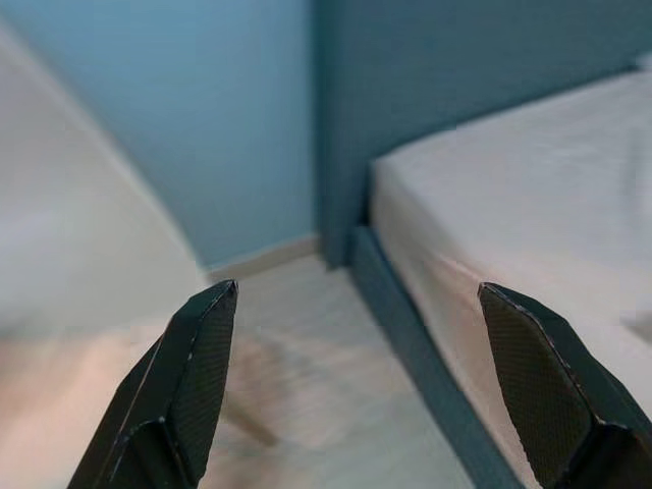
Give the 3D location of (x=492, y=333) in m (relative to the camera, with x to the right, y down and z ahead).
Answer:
(0.042, 0.024, 0.106)

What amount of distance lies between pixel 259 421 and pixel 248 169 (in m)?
0.499

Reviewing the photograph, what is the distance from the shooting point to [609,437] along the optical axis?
0.213 feet

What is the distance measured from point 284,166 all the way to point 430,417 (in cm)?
57.6

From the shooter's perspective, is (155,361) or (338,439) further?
(338,439)

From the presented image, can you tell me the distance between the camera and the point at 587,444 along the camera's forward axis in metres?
0.068

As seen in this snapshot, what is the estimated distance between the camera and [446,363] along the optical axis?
64.7 cm

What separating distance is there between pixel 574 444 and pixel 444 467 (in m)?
0.836

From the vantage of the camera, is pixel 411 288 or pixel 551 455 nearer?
pixel 551 455

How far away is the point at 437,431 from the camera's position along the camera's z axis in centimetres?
81.3

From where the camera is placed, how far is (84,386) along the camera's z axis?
45.3cm

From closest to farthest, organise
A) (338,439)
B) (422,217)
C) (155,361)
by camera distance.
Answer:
(155,361), (422,217), (338,439)

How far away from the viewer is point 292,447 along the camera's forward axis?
2.641 ft

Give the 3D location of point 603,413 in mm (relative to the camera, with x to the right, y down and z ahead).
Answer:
(44, 27, 65)

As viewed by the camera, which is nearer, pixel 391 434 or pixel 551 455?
pixel 551 455

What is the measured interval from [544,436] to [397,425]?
2.694 ft

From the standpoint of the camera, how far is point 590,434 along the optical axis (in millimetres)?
66

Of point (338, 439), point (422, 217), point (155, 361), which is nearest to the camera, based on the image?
point (155, 361)

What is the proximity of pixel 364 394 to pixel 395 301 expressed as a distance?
0.772 feet

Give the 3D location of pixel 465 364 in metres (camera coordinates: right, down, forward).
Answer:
(0.195, 0.176, 0.583)

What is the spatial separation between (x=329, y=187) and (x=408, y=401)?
462mm

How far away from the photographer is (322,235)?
0.942 meters

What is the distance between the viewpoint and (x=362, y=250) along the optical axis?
83.8cm
